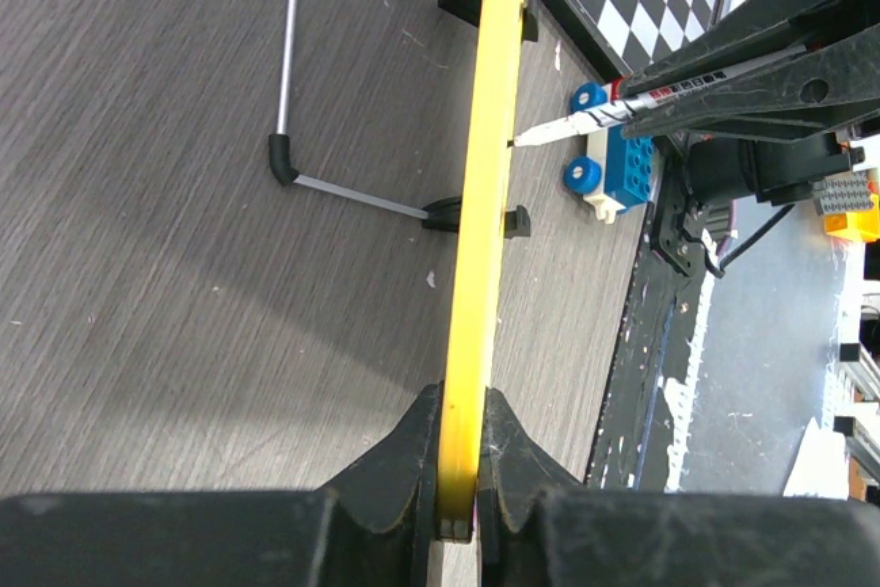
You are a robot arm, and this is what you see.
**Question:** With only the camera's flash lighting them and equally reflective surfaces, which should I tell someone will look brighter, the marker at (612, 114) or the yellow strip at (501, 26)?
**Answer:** the yellow strip

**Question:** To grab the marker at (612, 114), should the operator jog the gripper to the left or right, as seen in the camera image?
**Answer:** right

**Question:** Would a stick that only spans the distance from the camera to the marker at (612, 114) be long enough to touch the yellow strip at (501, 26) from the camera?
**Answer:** yes

